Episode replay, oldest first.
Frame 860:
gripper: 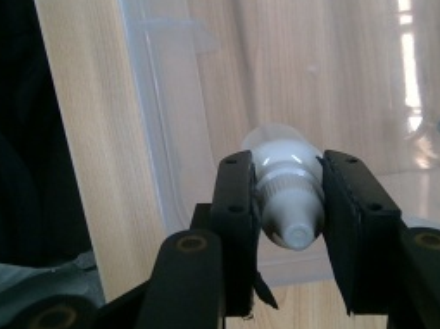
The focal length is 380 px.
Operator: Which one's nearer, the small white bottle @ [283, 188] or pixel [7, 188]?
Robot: the small white bottle @ [283, 188]
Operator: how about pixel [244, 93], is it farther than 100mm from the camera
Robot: yes
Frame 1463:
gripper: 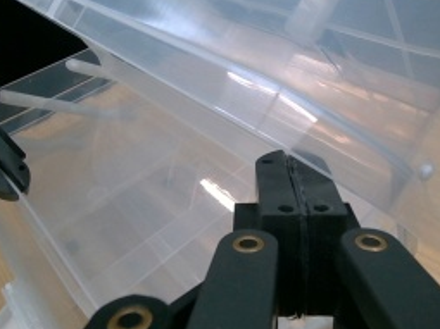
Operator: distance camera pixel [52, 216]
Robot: about 401mm
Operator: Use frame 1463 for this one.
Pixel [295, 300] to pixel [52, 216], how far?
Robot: about 372mm
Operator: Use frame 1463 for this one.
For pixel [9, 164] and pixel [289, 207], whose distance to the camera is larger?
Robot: pixel [9, 164]
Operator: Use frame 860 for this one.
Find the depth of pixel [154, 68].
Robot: about 228mm
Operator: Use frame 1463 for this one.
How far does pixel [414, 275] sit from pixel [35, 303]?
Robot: about 246mm
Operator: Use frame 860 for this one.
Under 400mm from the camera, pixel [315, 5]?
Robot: yes
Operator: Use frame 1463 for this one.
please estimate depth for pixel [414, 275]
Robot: about 58mm
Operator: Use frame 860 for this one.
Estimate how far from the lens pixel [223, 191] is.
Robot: about 85mm
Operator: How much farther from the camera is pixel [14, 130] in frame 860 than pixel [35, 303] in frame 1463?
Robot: 48mm
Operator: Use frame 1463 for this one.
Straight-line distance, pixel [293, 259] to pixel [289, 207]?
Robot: about 11mm
